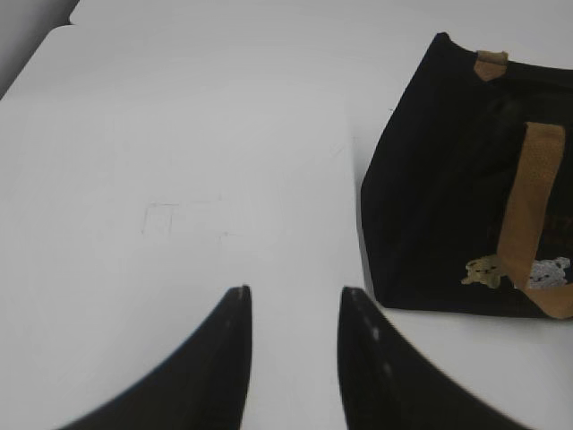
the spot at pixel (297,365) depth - 270 millimetres
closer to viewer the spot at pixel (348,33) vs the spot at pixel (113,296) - The spot at pixel (113,296)
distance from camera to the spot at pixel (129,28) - 520 millimetres
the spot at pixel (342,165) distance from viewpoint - 386 millimetres
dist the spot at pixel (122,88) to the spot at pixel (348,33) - 277 millimetres
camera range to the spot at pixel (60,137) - 388 millimetres
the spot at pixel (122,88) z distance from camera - 441 millimetres
